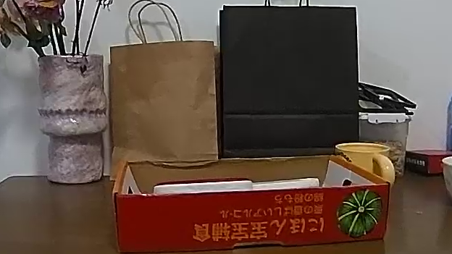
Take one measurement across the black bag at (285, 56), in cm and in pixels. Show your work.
True size ≈ 25.4 cm
Edges: (221, 57), (357, 56)
Size in pixels = sqrt((357 - 221)^2 + (57 - 56)^2) = 136 px
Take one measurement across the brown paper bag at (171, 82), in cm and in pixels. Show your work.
True size ≈ 21.1 cm
Edges: (109, 83), (216, 82)
Size in pixels = sqrt((216 - 109)^2 + (83 - 82)^2) = 107 px
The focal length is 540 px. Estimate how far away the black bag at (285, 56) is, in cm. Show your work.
Depth = focal length * true size / size in pixels = 540 * 25.4 / 136 = 100.9 cm
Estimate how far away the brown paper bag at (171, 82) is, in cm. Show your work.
Depth = focal length * true size / size in pixels = 540 * 21.1 / 107 = 106.5 cm
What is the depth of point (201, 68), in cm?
102.5
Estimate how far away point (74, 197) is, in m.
0.899
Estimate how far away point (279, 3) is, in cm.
106.6
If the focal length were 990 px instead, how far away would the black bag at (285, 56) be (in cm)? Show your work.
Depth = focal length * true size / size in pixels = 990 * 25.4 / 136 = 184.9 cm
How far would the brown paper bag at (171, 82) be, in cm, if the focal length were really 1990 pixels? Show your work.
Depth = focal length * true size / size in pixels = 1990 * 21.1 / 107 = 392.4 cm
